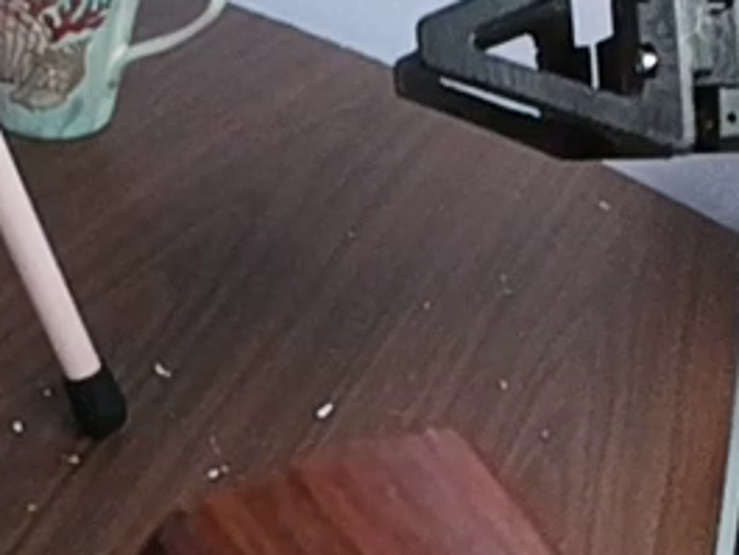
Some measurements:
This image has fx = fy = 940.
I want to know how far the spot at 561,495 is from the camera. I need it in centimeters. 38 centimeters.
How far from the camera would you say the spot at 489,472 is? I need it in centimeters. 10 centimeters.
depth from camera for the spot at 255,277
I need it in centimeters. 44 centimeters.
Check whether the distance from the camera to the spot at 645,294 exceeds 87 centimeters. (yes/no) No.
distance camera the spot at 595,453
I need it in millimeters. 413 millimeters.
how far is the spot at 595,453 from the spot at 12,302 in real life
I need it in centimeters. 27 centimeters.
